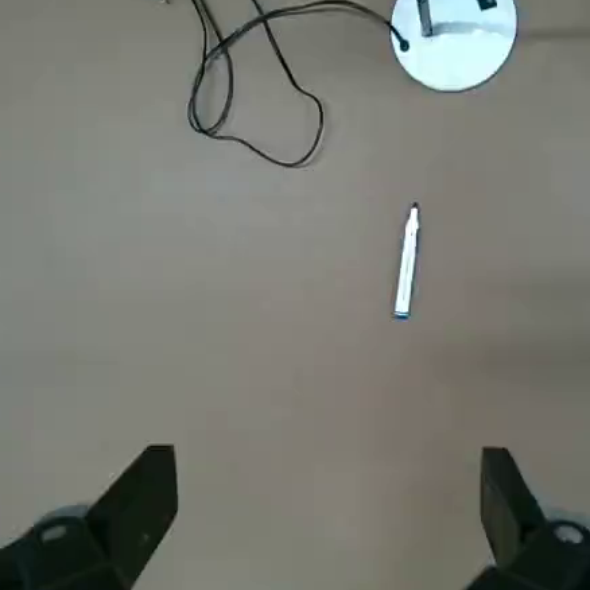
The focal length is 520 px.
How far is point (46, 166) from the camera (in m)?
0.65
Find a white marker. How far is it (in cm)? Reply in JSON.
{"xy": [408, 244], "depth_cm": 61.6}
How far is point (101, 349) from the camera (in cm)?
67.0
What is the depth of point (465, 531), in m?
0.65
